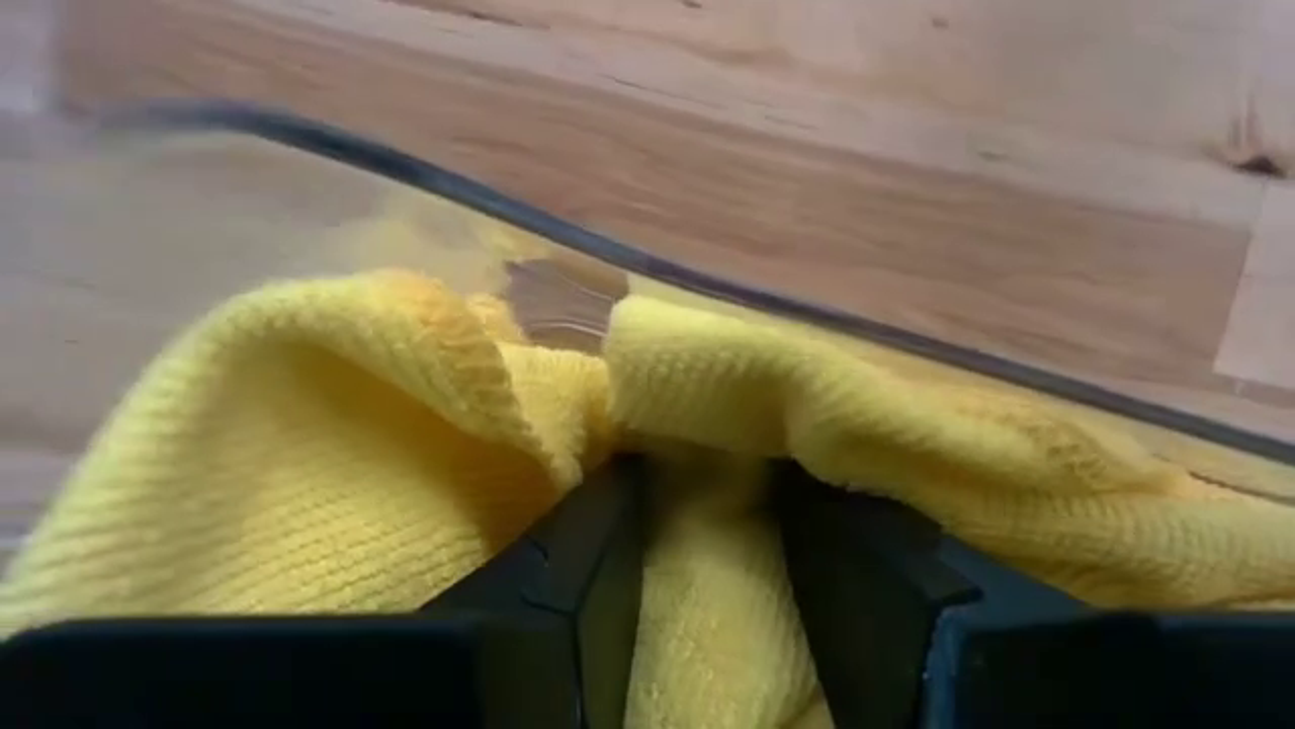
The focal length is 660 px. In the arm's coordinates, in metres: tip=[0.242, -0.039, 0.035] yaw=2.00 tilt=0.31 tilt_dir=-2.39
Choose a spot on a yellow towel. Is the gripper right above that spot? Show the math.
Yellow towel: at (697, 438)
Spot straight below the gripper: (722, 467)
Error right in the image ≈ -0.004 m
Error up in the image ≈ 0.006 m
Image right, in the arm's axes = (cos(yaw), sin(yaw)) = (cos(2.00), sin(2.00)) = (-0.416, 0.909)
Image up, in the arm's axes = (-sin(yaw), cos(yaw)) = (-0.909, -0.416)
Move = error right × image right + error up × image up = -0.004 × (-0.416, 0.909) + 0.006 × (-0.909, -0.416) = (-0.004, -0.006) m
Target = tip + move = (0.242, -0.039) + (-0.004, -0.006) = (0.238, -0.045) m
Distance to move = √((-0.004)² + (-0.006)²) = 0.007 m
Lined up (within 0.02 m)? 0.007 < 0.02, so yes
